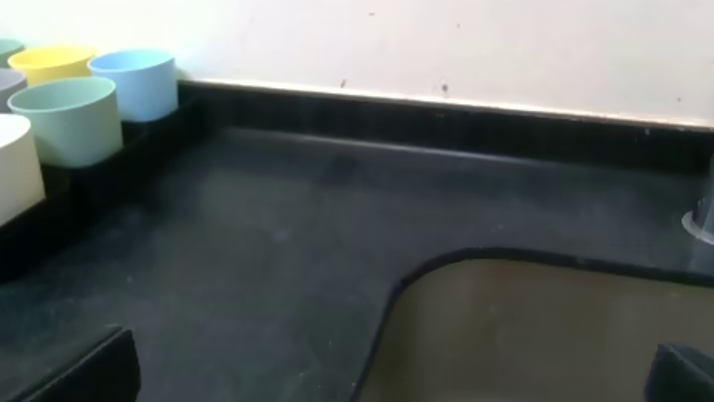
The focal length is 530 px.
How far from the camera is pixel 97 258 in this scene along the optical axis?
38.4cm

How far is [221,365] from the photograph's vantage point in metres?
0.30

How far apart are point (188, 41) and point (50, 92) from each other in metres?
0.14

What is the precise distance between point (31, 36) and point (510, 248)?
1.842 ft

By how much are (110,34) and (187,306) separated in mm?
359

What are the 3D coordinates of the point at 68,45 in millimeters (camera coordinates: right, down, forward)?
(-310, -168, 585)

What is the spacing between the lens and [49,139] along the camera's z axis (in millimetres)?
408

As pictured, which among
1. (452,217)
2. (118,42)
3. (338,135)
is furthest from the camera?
(118,42)

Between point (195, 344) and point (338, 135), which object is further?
point (338, 135)

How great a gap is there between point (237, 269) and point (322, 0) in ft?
0.83

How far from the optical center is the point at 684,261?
345 mm

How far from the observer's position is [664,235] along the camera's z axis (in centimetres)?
37.0

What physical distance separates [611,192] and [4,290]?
1.472 ft

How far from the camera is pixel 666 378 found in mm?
89

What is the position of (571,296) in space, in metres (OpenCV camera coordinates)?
(0.149, 0.066, 0.356)

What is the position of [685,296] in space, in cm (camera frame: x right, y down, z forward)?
(22.1, 6.4, 33.8)

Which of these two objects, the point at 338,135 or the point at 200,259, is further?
the point at 338,135

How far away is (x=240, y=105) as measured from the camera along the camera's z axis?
536mm

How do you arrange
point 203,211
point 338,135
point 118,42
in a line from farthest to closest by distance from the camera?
point 118,42
point 338,135
point 203,211

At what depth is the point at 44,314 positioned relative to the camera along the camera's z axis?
340 millimetres

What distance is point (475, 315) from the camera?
0.37 m

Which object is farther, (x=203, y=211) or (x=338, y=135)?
(x=338, y=135)

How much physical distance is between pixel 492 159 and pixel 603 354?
0.20 metres
